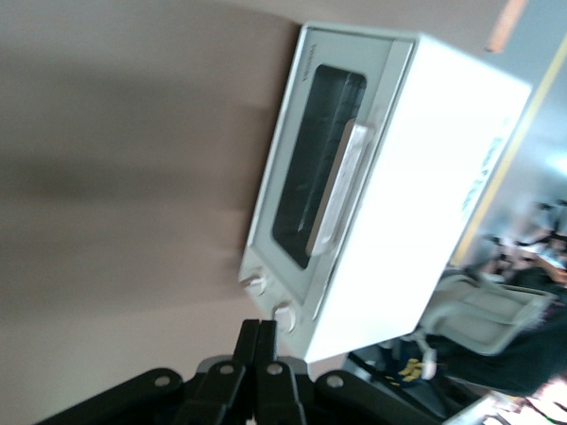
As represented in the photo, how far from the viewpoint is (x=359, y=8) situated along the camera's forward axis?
477 millimetres

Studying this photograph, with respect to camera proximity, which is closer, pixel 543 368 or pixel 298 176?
pixel 298 176

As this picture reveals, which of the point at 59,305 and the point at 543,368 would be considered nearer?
the point at 59,305

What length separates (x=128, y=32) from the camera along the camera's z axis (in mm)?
358

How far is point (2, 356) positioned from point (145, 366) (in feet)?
0.618

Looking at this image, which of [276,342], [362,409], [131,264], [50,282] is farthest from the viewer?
[131,264]

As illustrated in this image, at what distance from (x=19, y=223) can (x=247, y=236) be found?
0.926ft

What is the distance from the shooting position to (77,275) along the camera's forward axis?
17.48 inches

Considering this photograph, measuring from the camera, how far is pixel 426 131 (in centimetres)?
33.8

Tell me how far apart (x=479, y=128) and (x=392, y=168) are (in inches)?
4.89

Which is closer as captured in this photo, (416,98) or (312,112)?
(416,98)

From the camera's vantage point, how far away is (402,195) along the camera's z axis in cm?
36.3

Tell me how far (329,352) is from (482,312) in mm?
1258

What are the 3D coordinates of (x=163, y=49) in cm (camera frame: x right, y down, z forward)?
(-12.6, -17.1, 38.0)

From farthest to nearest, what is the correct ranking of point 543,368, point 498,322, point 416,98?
point 498,322 > point 543,368 > point 416,98

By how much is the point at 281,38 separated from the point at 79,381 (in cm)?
53.9

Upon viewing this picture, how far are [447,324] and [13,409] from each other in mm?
1454

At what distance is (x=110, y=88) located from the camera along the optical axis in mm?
372

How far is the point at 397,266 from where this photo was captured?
1.381 ft

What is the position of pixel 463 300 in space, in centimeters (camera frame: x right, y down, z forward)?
(75.2, 36.9, 150.2)

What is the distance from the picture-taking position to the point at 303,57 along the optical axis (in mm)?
425

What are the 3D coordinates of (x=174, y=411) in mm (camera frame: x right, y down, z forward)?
(-24, 45, 82)

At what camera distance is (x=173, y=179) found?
1.484 ft
